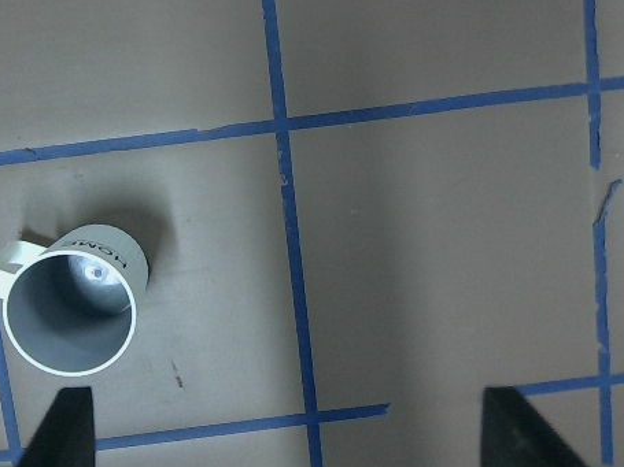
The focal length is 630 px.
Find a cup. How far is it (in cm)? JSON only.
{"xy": [73, 292], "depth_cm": 49.5}
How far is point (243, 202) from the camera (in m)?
0.49
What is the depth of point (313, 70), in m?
0.48
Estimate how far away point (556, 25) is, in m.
0.47
